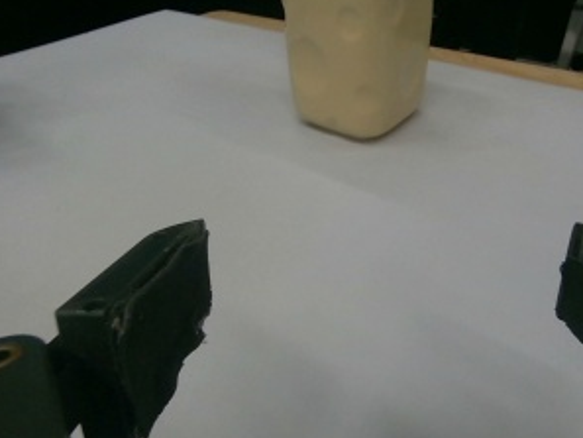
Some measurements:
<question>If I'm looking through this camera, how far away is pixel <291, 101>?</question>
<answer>It's 14.6 inches away.</answer>
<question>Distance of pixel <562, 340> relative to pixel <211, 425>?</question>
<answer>roughly 5.6 inches</answer>
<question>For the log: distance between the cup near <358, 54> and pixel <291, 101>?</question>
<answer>About 4.7 inches, straight-line.</answer>
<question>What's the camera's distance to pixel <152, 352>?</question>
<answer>Roughly 2.8 inches.</answer>
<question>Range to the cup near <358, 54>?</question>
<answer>Around 10.2 inches.</answer>
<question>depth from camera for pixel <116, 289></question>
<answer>2.7 inches or so.</answer>
